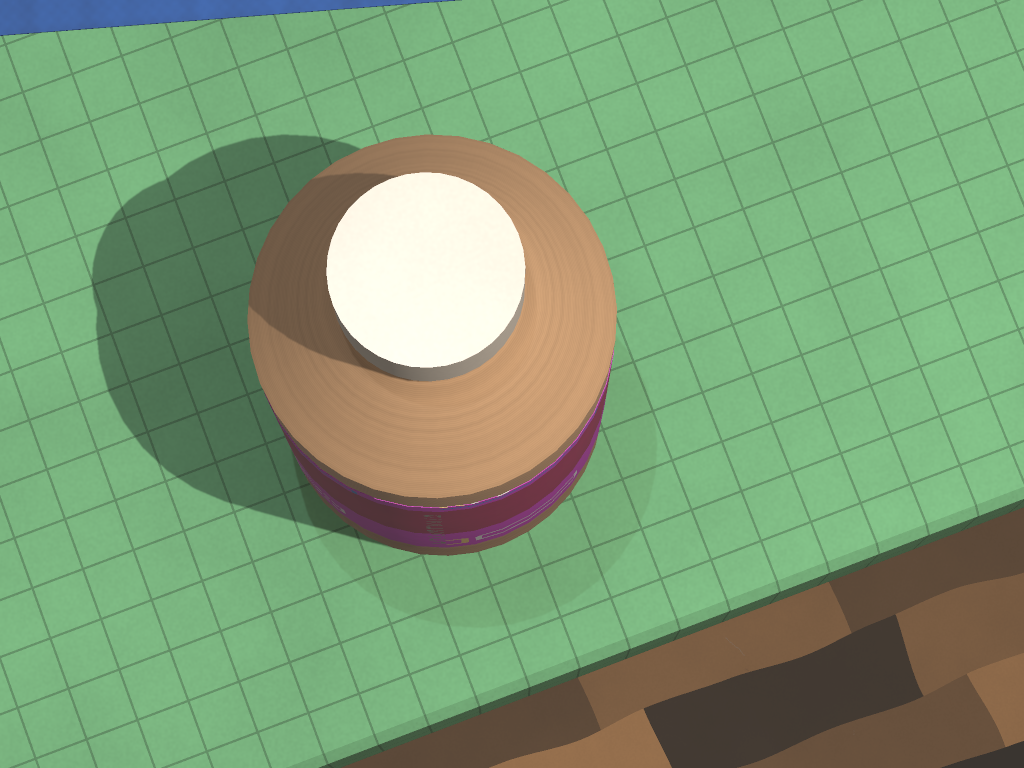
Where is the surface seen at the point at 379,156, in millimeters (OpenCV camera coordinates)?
(-21, -37, 539)

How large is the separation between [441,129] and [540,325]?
120 mm

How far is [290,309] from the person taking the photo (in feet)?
1.734

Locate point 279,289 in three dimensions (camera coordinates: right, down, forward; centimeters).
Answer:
(-3.7, -1.5, 53.2)

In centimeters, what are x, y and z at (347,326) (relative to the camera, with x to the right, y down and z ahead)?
(-2.5, -0.9, 50.1)

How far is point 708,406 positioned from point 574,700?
68.4cm

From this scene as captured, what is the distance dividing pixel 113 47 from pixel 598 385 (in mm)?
149

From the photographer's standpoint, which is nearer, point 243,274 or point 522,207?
point 522,207

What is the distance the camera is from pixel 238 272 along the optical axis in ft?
2.067

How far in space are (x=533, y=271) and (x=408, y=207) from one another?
27 millimetres

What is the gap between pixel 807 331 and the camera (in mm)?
628

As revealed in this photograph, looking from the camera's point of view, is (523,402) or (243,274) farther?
(243,274)

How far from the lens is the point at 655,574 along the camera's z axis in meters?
0.621

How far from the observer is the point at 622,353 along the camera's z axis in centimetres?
62.8

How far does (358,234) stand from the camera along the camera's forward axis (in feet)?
1.650

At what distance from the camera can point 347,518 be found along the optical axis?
610 millimetres

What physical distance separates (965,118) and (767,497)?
8.2cm

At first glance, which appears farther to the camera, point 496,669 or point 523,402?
point 496,669

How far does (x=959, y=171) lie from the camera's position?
63.3 cm

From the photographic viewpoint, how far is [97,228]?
2.071 feet

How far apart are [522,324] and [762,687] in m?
0.798
